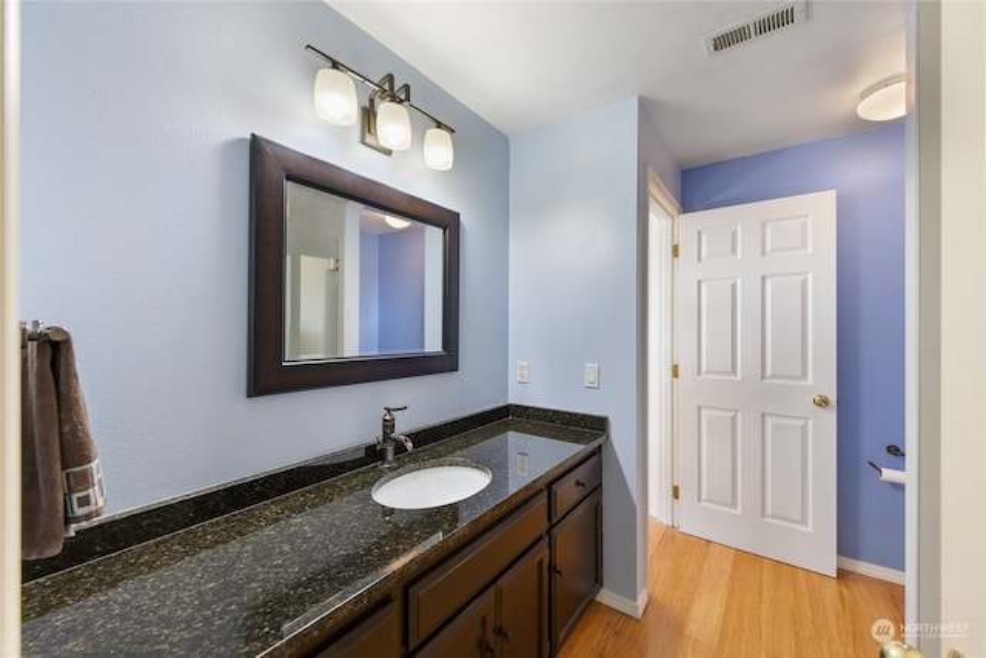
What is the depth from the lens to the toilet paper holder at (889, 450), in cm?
205.3
